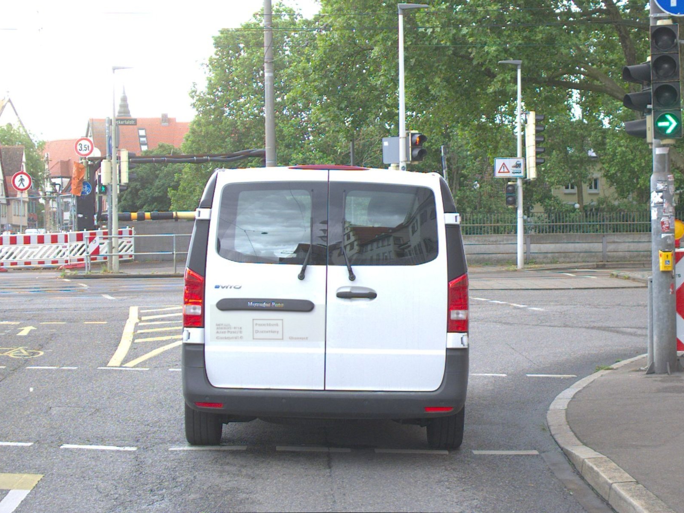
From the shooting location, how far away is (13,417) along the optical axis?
1101 centimetres

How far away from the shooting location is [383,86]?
147 feet

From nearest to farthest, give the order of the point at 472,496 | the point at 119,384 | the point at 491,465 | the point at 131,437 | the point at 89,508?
the point at 89,508 → the point at 472,496 → the point at 491,465 → the point at 131,437 → the point at 119,384

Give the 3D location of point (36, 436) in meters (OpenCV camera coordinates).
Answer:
(-2.14, 1.25, 10.26)

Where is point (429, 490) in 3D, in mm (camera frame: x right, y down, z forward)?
(506, 1337, 8423)

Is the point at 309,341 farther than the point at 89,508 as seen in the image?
Yes

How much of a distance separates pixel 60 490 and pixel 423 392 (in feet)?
7.24

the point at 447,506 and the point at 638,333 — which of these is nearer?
the point at 447,506

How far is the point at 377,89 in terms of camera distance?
45.1 m

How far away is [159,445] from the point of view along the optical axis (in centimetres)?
917

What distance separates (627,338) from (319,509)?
11.8 meters

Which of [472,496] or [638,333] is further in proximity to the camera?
[638,333]

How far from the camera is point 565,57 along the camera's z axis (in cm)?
4702

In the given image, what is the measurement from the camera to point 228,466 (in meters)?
8.95

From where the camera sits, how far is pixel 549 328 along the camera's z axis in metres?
20.0

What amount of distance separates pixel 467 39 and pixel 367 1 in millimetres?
4993

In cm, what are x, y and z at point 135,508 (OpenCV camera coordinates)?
(-110, 134, 784)

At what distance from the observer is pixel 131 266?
36743mm

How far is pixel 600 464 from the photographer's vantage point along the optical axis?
8.80m

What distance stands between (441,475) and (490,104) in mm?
37617

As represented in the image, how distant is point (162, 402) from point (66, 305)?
40.6 ft

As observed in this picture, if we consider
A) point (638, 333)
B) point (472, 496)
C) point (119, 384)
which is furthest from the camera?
point (638, 333)

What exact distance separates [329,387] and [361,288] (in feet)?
2.04
